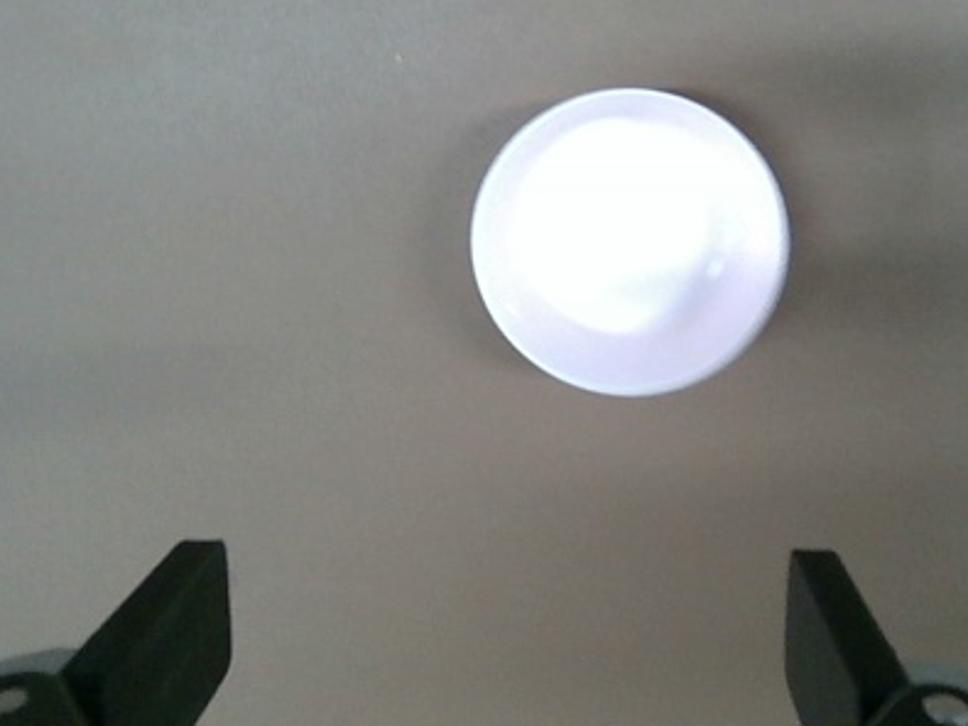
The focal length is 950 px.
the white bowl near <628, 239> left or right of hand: right
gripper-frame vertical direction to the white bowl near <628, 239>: up
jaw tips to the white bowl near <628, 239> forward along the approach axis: 8.9in
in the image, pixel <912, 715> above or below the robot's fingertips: below
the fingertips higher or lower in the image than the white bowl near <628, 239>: lower
